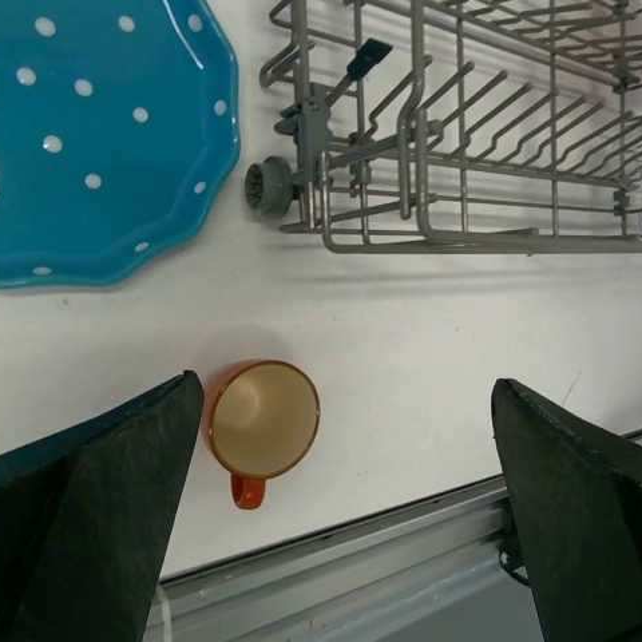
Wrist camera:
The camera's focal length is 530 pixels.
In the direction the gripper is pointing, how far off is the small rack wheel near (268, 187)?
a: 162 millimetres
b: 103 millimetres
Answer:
a: 162 millimetres
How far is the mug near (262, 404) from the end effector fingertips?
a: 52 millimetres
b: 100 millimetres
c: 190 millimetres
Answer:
c: 190 millimetres
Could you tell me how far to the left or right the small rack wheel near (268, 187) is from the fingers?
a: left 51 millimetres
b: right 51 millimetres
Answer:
a: left 51 millimetres
